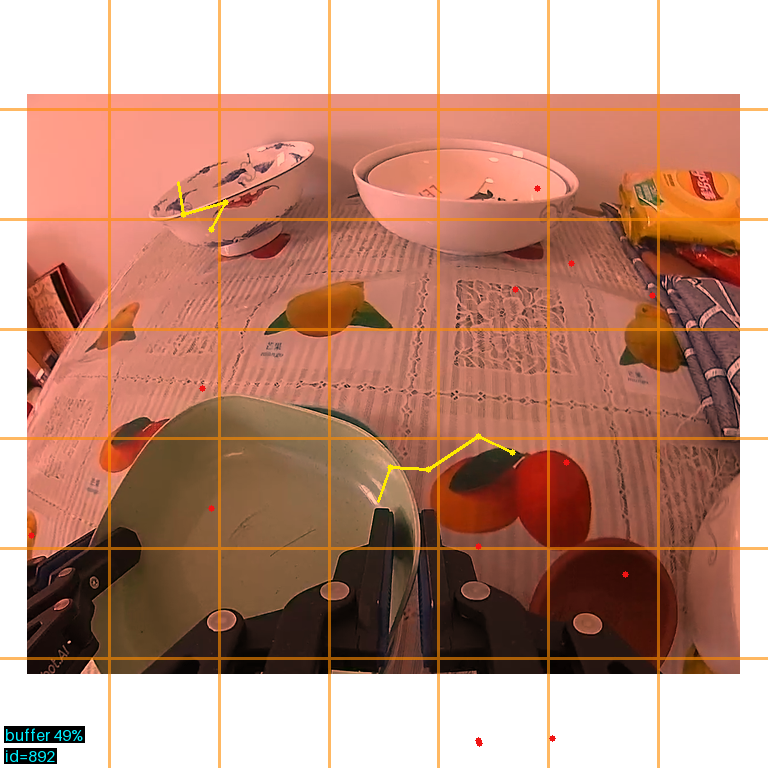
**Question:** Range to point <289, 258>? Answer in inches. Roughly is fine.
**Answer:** ~13 inches

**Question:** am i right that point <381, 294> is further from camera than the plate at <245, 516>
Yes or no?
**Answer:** yes

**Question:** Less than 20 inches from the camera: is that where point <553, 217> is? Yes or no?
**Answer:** yes

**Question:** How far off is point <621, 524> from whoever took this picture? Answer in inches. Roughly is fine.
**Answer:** ~6 inches

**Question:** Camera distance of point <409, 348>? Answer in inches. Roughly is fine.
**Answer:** ~9 inches

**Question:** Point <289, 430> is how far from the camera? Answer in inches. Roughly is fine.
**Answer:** ~6 inches

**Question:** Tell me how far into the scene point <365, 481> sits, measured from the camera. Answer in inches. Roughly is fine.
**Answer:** ~6 inches

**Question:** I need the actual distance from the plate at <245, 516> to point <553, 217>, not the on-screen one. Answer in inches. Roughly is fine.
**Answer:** ~11 inches

